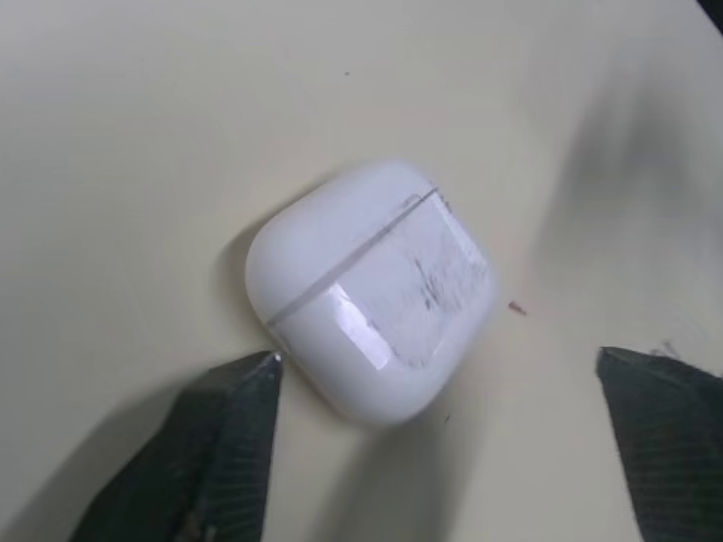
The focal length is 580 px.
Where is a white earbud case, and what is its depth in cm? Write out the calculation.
Location: (371, 288)
Endpoints: (303, 196), (446, 381)
Apparent size = sqrt((446 - 303)**2 + (381 - 196)**2) = 234 px
Actual size ~ 4.5 cm
Depth = focal length * actual size / apparent size = 580 * 4.5 / 234 = 11.2 cm
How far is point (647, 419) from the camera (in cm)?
8.6
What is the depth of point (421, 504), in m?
0.119
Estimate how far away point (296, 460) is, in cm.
10.6
